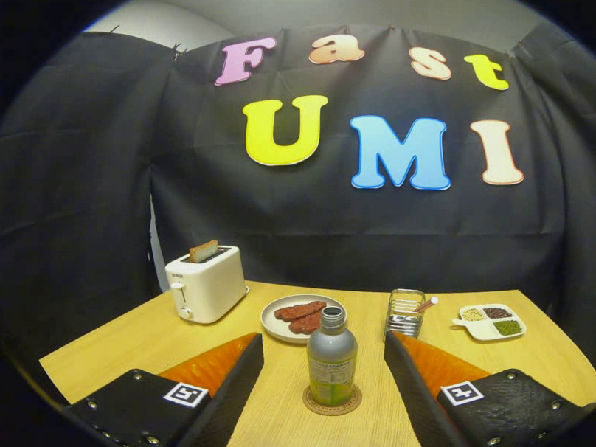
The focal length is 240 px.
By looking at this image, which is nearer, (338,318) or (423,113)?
(338,318)

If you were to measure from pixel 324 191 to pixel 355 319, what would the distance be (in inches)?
17.81

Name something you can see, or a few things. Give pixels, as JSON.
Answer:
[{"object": "tabletop", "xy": [307, 446]}]

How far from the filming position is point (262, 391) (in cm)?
28.9

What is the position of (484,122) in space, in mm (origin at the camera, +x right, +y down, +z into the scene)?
(586, -405, 546)

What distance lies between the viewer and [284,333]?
1.482ft

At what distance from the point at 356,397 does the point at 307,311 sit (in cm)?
28.0

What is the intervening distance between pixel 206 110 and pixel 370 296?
1.046 metres

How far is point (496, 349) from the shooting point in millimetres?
271

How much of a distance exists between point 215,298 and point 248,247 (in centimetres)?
35.5

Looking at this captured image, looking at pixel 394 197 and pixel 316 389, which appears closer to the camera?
pixel 316 389

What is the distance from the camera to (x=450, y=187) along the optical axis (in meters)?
0.610

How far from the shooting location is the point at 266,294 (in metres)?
0.651

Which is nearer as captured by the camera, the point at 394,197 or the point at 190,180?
the point at 394,197

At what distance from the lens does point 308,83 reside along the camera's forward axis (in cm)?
75.8

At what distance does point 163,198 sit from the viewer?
1.013m

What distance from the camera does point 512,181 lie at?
52.2cm

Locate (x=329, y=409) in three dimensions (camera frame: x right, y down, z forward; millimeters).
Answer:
(33, 292, 235)
